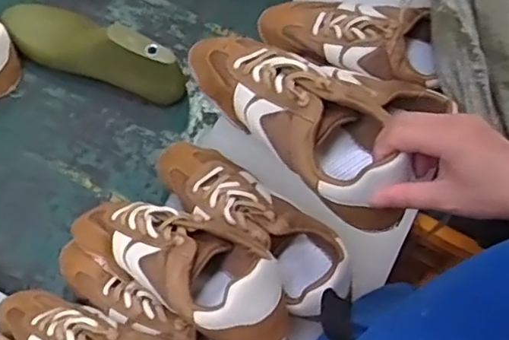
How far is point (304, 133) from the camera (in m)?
0.481
